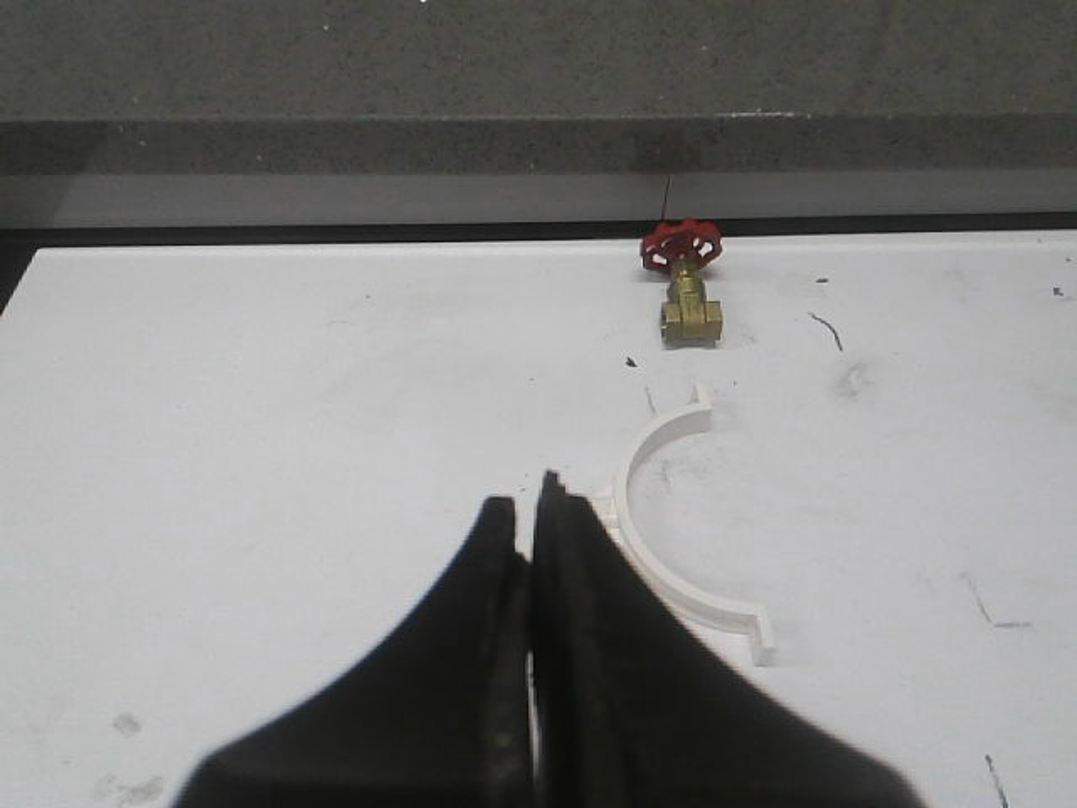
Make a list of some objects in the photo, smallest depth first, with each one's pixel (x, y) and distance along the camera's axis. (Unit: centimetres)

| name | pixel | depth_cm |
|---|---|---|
| white curved plastic part | [611, 505] | 41.9 |
| brass valve with red handle | [680, 251] | 50.6 |

